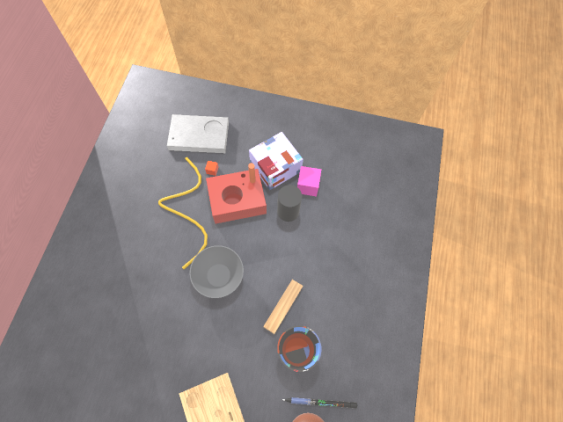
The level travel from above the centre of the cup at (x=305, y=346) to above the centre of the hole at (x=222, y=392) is 15.0 centimetres.
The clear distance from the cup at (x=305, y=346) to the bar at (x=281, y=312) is 2.4 centimetres.
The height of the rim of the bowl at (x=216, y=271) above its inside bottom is 3.3 centimetres.
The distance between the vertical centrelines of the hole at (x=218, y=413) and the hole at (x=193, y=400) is 4.9 centimetres.
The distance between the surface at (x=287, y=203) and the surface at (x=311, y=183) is 8.9 centimetres.
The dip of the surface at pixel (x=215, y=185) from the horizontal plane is 0 deg.
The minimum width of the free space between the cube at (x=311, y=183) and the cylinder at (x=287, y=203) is 2.3 centimetres.
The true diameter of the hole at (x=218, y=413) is 1.2 centimetres.
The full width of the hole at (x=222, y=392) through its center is 1.9 centimetres.
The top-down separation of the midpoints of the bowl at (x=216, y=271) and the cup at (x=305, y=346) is 20.8 centimetres.
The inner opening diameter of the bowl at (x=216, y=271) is 9.8 centimetres.
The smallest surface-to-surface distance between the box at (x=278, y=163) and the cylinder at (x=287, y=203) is 3.9 centimetres.
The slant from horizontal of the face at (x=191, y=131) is 0 deg.
